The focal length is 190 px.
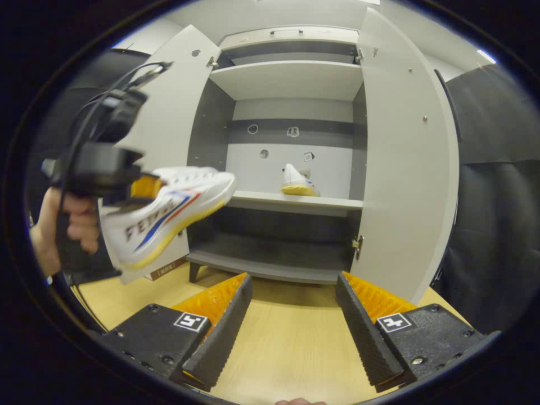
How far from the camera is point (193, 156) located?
0.47 metres

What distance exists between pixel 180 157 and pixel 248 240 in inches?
14.48

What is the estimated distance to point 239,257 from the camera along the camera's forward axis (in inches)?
18.12

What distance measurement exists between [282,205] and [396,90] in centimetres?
52.4

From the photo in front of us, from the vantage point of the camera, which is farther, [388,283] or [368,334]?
[388,283]

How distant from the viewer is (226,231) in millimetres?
678

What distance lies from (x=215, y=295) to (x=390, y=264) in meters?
0.21

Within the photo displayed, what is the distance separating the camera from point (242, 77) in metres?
0.45

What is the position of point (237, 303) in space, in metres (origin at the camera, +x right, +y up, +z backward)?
(-0.025, -0.076, -0.103)

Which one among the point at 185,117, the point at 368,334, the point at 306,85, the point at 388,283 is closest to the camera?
the point at 368,334

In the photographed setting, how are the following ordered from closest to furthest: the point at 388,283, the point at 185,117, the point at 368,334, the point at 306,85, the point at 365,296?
the point at 368,334 < the point at 365,296 < the point at 388,283 < the point at 185,117 < the point at 306,85

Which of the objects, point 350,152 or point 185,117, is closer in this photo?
point 185,117

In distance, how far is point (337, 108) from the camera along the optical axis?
0.57 metres

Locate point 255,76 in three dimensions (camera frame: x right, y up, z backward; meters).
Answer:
(-0.066, 0.460, -0.446)

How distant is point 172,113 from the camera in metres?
0.34

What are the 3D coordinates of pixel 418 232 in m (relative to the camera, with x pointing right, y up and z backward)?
(0.151, -0.034, -0.137)

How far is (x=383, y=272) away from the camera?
20.1 cm

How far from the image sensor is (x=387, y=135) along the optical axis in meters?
0.22

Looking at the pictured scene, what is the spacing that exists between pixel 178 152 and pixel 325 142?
1.609 feet

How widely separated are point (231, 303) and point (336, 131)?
0.67 m

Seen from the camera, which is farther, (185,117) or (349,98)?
(349,98)

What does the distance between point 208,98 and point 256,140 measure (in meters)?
0.27

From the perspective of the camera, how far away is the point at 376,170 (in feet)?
0.91
